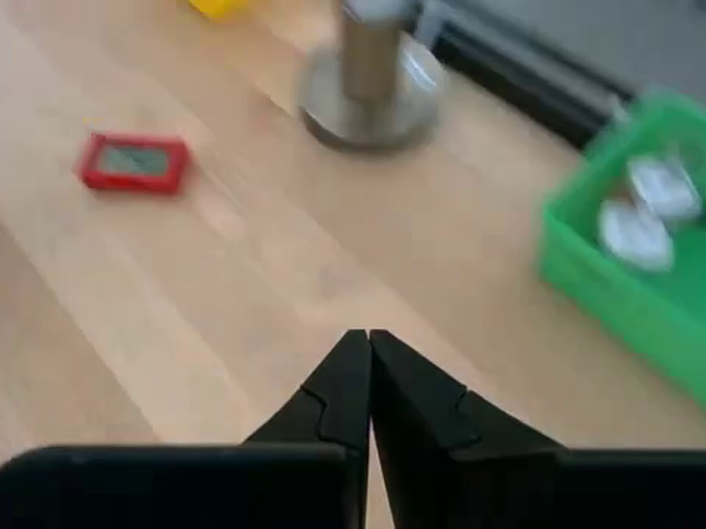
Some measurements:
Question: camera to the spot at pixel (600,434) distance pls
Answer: It's roughly 9.3 inches from the lens.

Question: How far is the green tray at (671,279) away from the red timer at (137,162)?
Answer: Somewhere around 12.6 inches.

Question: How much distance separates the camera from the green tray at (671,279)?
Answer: Close to 10.7 inches.

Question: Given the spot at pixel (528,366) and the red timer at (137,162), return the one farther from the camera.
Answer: It's the red timer at (137,162).

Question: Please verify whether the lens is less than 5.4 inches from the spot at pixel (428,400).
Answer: Yes.

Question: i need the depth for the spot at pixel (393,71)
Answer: Roughly 11.5 inches.

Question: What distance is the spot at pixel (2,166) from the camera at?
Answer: It's about 12.0 inches away.

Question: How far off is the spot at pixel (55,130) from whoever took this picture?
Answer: Depth: 12.6 inches.

